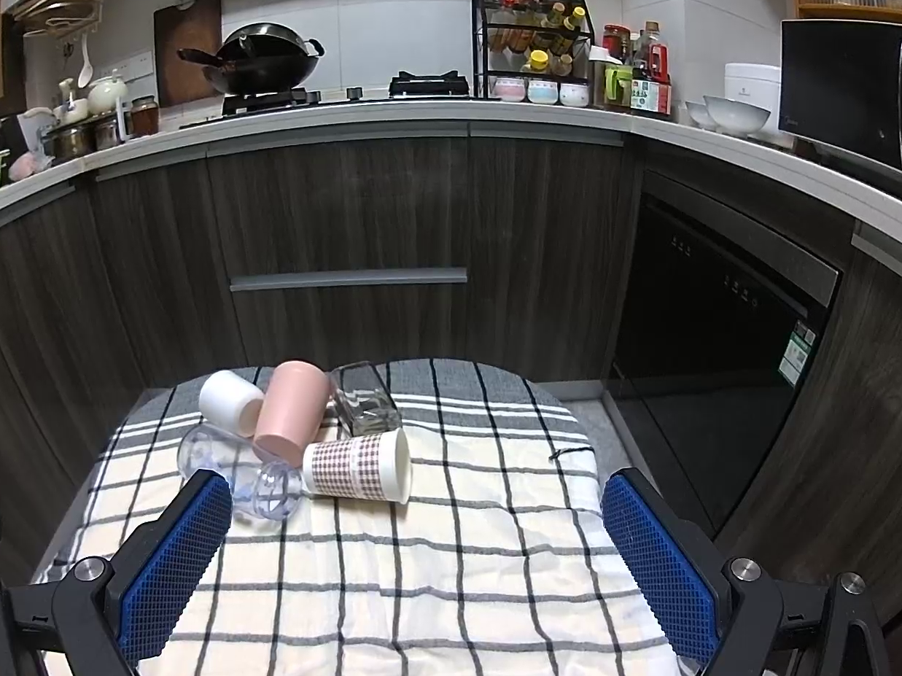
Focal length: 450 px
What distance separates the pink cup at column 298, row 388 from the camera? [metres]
0.477
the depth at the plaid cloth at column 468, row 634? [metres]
0.298
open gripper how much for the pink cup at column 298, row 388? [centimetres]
6.7
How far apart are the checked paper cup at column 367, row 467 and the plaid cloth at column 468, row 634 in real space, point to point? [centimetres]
17.3
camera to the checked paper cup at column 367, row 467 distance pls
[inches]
15.4
